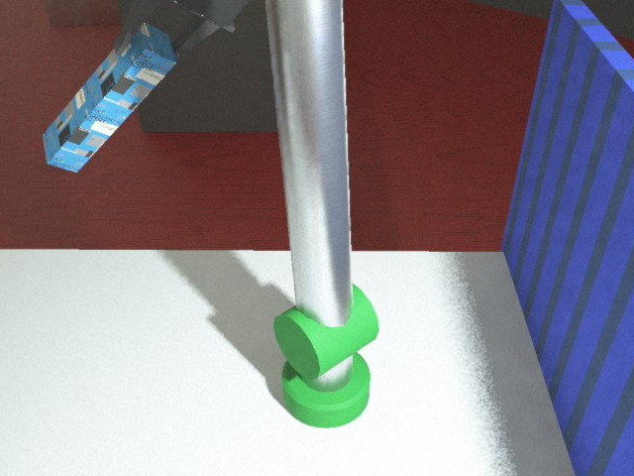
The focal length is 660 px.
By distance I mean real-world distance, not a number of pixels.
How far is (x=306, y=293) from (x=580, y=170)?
0.268 meters

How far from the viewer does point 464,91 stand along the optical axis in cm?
281.2

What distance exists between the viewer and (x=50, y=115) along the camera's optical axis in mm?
2702

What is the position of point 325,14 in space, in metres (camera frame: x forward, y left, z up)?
(0.432, -0.005, 0.146)

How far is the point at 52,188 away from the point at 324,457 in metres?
1.933

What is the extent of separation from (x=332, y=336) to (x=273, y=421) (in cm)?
13.1

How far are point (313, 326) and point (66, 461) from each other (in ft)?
0.898

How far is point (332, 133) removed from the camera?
0.481 m

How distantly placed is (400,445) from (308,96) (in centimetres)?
35.3

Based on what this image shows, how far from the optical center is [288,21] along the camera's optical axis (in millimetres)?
432

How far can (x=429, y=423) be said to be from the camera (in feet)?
2.135

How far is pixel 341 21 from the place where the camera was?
1.476 feet

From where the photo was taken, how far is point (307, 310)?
57.8 cm

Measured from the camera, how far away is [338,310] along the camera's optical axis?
0.577 metres

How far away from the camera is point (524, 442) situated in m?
0.634

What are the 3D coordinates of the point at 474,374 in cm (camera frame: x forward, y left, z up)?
(69.9, -16.4, -14.3)

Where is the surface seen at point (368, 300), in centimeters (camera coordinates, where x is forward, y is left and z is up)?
(60.8, -4.7, -5.8)

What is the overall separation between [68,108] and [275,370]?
14.88 inches
